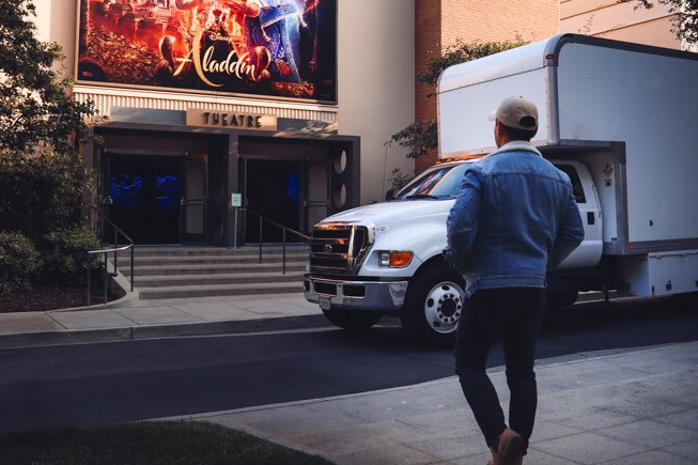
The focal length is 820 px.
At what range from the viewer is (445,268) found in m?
9.84

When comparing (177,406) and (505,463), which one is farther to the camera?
(177,406)

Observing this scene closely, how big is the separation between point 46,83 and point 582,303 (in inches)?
412

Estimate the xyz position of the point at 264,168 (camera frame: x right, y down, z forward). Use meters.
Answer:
(-2.50, -1.93, 24.79)

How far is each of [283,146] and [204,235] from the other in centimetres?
350

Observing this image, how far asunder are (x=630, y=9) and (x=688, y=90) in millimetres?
23767

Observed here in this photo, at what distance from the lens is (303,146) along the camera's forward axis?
25089 mm

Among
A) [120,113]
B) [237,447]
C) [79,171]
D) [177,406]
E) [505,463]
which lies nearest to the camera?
[505,463]

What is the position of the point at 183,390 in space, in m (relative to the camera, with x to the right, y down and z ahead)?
(-1.51, 1.45, 7.84)

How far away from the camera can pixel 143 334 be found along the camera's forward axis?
11764 millimetres

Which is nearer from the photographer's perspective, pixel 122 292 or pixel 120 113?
pixel 122 292

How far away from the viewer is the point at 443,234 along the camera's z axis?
32.1ft

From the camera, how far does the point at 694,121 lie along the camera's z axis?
1189 centimetres

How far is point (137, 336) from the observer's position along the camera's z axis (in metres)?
11.7

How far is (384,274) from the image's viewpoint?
9.65 m

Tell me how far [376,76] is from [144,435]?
20709 mm

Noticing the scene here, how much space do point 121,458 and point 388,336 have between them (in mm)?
6393

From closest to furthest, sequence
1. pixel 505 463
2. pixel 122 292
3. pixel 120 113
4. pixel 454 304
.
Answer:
pixel 505 463 → pixel 454 304 → pixel 122 292 → pixel 120 113

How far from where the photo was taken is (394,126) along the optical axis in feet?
83.4

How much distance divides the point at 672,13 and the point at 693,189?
19.7 ft

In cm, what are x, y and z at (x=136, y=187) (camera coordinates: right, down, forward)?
(-590, -128, 2347)

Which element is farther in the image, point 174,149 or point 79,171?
point 174,149

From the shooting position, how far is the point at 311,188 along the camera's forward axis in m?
25.3
